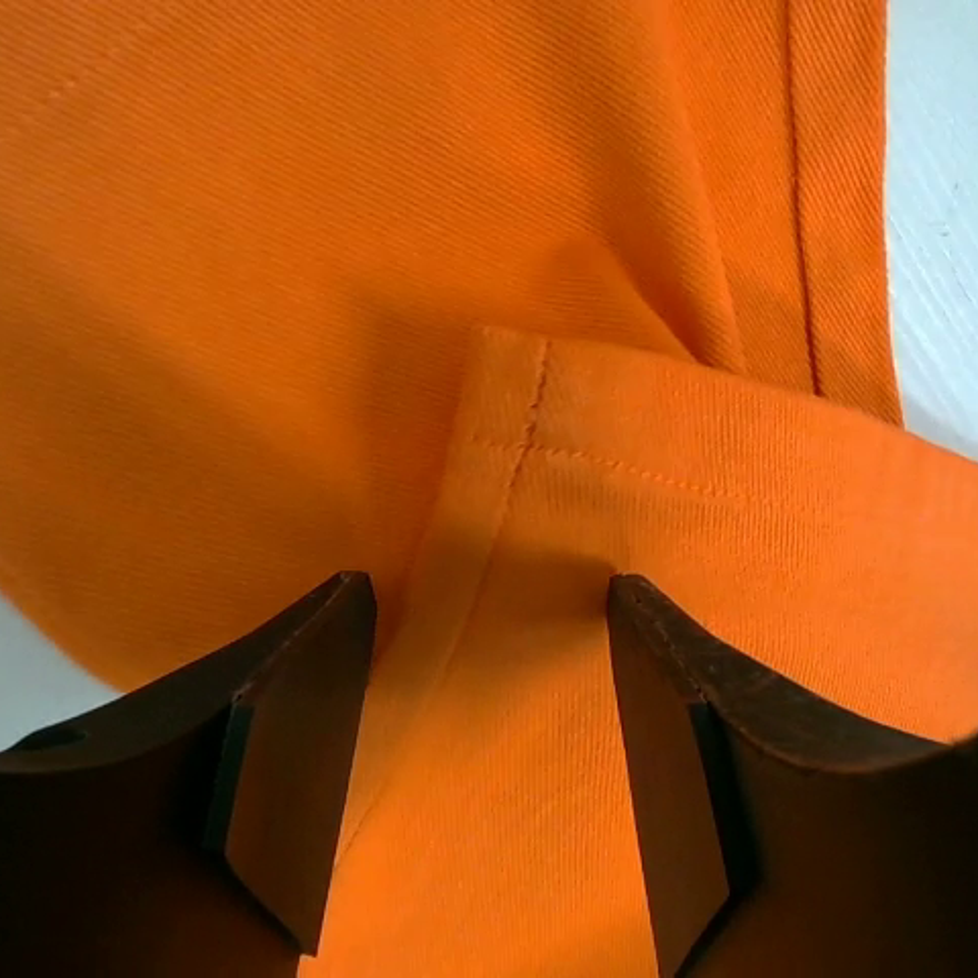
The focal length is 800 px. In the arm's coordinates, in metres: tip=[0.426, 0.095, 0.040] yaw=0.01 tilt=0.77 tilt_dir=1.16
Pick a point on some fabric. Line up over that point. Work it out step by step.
Fabric: at (481, 304)
Where the gripper would land: (477, 580)
Offset right in the picture: about 0.005 m
Offset up in the picture: about 0.052 m
Picture right, in the arm's axes = (cos(yaw), sin(yaw)) = (cos(0.01), sin(0.01)) = (1.000, 0.010)
Picture up, in the arm's axes = (-sin(yaw), cos(yaw)) = (-0.010, 1.000)
Move = offset right * picture right + offset up * picture up = 0.005 * (1.000, 0.010) + 0.052 * (-0.010, 1.000) = (0.004, 0.052) m
Target = tip + move = (0.426, 0.095) + (0.004, 0.052) = (0.430, 0.147) m
Length of the move = sqrt(0.004^2 + 0.052^2) = 0.052 m
Lined up to begin with (within 0.02 m)? 0.052 >= 0.02, so no
